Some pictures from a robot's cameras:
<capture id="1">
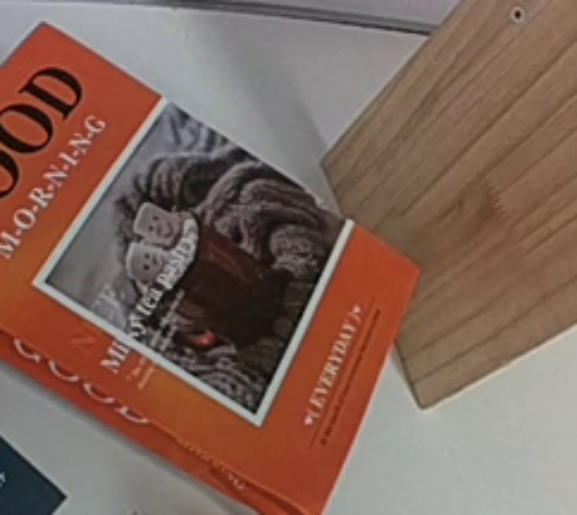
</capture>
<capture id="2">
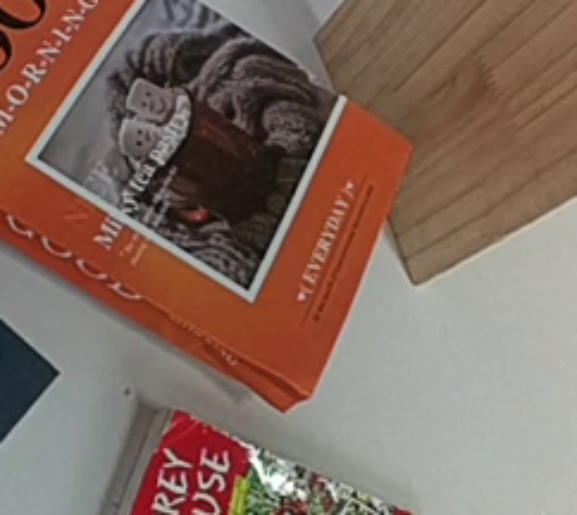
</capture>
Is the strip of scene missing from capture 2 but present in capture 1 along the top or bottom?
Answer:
Top.
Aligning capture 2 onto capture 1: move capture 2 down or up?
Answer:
Down.
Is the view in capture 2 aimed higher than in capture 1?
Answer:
No.
